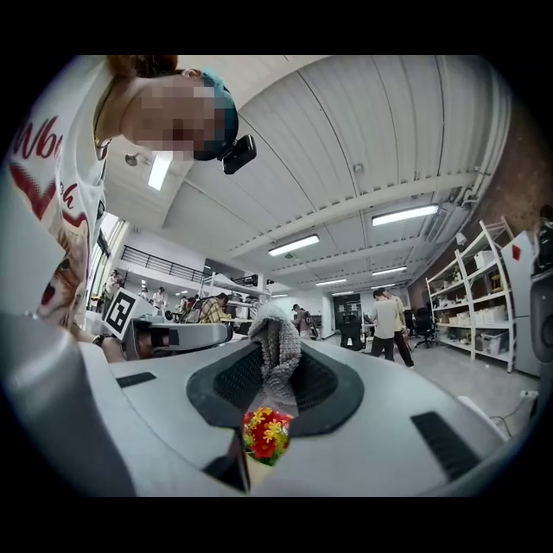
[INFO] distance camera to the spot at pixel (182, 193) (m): 1.8
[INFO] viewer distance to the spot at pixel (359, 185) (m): 1.6
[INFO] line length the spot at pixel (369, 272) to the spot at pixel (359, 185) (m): 4.3
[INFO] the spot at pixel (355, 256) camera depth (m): 3.5
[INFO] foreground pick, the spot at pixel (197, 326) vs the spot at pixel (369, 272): spot at pixel (197, 326)
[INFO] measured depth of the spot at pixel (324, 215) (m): 2.1
